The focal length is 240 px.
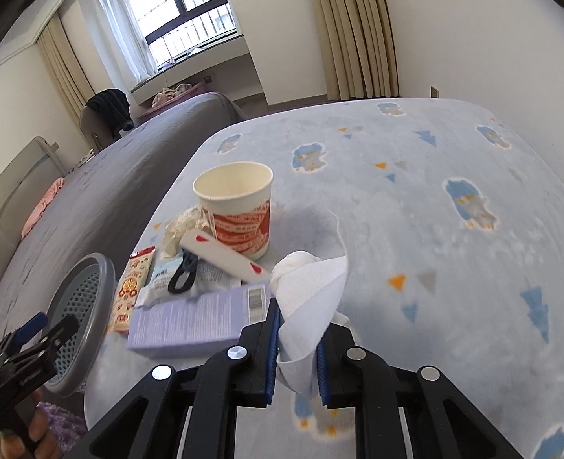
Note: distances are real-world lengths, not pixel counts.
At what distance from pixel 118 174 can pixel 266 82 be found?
1.57 m

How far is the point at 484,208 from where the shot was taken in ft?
0.66

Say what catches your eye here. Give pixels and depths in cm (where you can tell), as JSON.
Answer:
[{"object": "blue blanket", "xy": [431, 227], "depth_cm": 20.8}, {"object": "white tissue", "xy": [309, 294]}, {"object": "white card", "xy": [223, 255], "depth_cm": 20.4}]

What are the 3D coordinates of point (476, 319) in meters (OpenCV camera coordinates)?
(0.155, 0.068, 0.136)

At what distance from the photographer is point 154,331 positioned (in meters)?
0.18

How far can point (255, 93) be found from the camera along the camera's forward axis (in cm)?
227.8

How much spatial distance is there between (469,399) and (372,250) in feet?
0.52

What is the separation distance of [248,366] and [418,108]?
1.774 feet

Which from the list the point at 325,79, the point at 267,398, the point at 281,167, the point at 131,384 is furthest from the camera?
the point at 325,79

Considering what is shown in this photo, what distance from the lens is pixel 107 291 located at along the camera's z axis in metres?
0.27

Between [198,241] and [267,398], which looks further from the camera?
[198,241]

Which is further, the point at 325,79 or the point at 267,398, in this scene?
the point at 325,79

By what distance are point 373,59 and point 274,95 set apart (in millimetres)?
864

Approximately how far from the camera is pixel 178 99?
185.3cm

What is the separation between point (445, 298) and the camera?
0.16m

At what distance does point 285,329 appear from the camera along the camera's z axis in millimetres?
89

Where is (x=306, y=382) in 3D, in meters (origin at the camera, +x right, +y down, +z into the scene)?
(0.009, 0.060, 0.081)

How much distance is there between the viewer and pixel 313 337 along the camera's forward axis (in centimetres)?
8.3
